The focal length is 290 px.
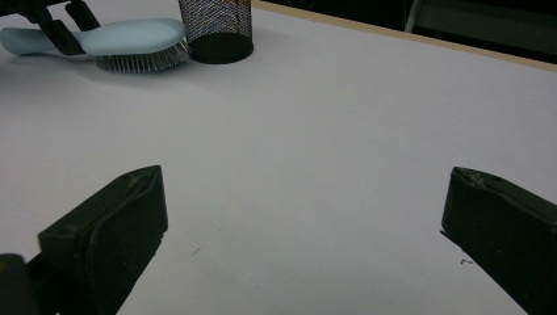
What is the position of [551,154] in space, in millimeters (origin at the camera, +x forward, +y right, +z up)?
(229, 221, 2)

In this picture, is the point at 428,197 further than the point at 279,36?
No

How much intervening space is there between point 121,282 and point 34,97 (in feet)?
1.042

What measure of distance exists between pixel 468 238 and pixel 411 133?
18.3cm

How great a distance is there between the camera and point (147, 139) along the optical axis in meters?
0.241

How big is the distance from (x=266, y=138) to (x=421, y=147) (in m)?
0.129

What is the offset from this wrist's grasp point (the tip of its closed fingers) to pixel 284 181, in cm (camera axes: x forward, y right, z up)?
(9.6, -0.4, -1.2)

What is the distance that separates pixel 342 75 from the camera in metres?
0.319

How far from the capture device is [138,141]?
0.239 meters

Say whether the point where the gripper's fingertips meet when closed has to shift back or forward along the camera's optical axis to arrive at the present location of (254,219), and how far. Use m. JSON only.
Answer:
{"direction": "forward", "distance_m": 0.073}

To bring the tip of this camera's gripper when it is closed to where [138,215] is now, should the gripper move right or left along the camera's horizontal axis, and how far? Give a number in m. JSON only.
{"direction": "left", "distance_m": 0.042}

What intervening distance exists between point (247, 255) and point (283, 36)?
1.065ft

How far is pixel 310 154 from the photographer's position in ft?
0.751

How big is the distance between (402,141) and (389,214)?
0.079m

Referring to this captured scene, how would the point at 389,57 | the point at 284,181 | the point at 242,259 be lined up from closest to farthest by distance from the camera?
the point at 242,259 < the point at 284,181 < the point at 389,57

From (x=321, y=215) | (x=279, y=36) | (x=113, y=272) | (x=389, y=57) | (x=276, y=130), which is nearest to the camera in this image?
(x=113, y=272)

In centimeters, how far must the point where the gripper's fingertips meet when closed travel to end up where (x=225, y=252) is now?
8.6

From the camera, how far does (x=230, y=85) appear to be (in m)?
0.304

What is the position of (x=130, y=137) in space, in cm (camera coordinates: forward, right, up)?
(24.3, -12.6, 1.7)

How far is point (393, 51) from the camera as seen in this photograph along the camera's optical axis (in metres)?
0.362

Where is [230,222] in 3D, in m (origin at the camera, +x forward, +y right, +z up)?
(0.184, -0.030, -0.042)

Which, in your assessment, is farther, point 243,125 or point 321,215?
point 243,125

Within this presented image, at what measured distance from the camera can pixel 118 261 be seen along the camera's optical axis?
0.201ft

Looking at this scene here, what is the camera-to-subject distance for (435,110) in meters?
0.272

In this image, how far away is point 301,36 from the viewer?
398mm

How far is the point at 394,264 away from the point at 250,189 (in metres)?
0.103

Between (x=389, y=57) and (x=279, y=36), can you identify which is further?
(x=279, y=36)
